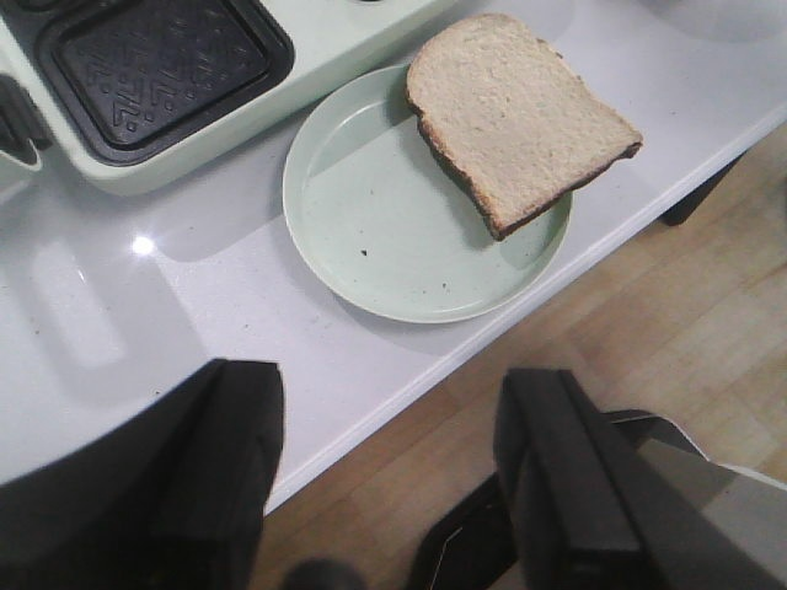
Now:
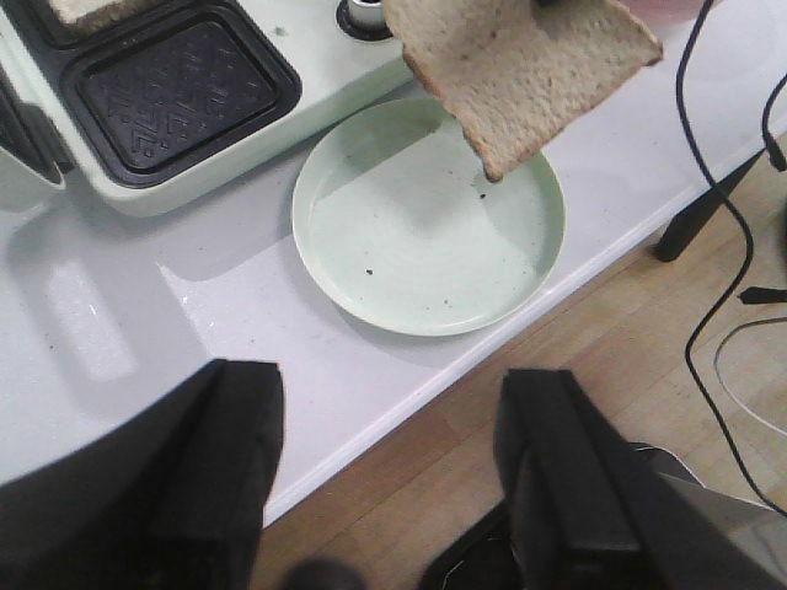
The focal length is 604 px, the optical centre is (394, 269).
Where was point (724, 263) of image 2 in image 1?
[733, 227]
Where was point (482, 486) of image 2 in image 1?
[482, 452]
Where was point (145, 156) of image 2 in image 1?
[128, 130]
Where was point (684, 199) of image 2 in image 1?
[700, 174]
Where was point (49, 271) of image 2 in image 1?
[32, 251]
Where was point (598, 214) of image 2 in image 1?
[609, 190]
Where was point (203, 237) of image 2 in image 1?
[193, 216]
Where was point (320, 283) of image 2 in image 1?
[316, 266]
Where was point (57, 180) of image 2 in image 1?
[32, 160]
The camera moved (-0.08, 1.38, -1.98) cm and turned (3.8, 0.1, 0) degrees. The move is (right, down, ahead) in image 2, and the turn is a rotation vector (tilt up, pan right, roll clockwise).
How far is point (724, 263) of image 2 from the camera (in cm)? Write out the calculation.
Match in image 1: (733, 227)
Lens distortion: small
Without the rotation = (733, 227) rotated by (-3.8, -0.1, 0) degrees = (731, 267)
Disparity in x = 731 - 724 = 7 px, too small to triangulate
Depth by eye: about 131.1 cm
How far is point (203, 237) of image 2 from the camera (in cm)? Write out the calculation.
Match in image 1: (193, 216)
Lens distortion: small
Without the rotation = (193, 216) rotated by (-3.8, -0.1, 0) degrees = (193, 256)
Disparity in y = 256 - 237 = 19 px
Pixels from centre = 256 - 269 = -13 px
Depth = (focal length * move down - pixels from centre * move ahead) / disparity = (604 * 1.38 - (-13) * (-1.98)) / 19 = (833.52 - 25.74) / 19 = 807.78 / 19 = 42.5 cm
